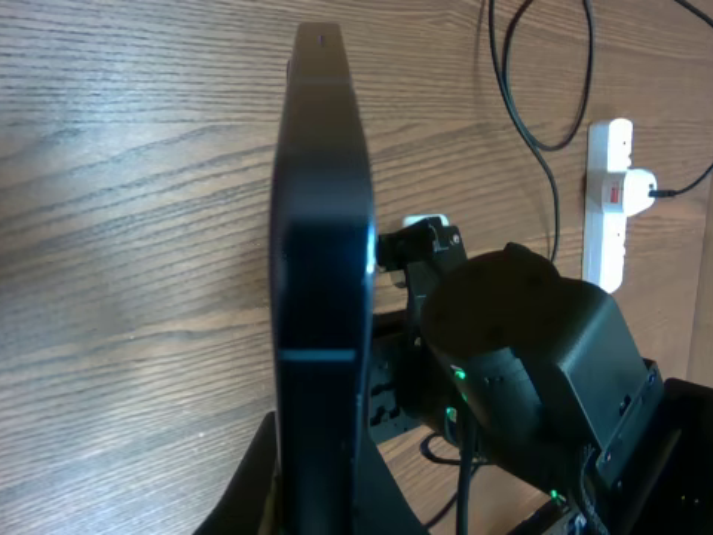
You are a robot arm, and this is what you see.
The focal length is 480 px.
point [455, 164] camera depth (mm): 441
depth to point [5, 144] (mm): 232
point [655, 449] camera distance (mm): 199
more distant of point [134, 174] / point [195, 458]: point [195, 458]
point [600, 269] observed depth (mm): 597
